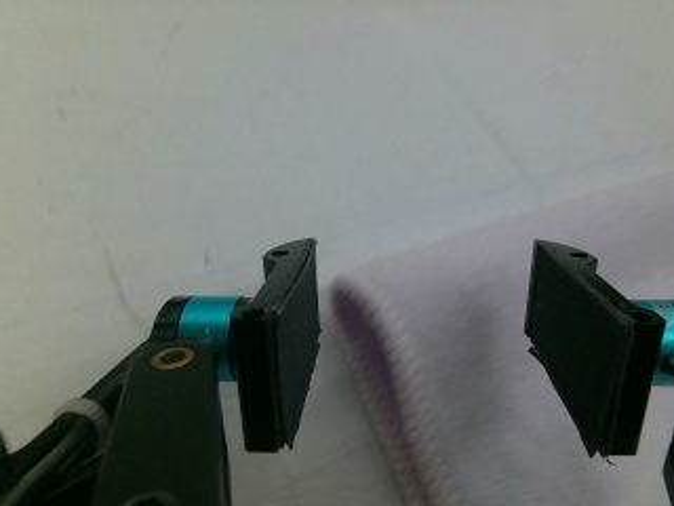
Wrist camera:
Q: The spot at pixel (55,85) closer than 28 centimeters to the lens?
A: Yes
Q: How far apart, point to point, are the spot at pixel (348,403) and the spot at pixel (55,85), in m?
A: Approximately 0.140 meters
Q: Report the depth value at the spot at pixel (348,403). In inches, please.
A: Approximately 4.4 inches
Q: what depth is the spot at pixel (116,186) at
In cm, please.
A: Approximately 13.8 centimeters
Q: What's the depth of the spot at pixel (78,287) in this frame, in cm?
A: Approximately 11.8 centimeters
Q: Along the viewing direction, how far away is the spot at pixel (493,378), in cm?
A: Approximately 12.0 centimeters
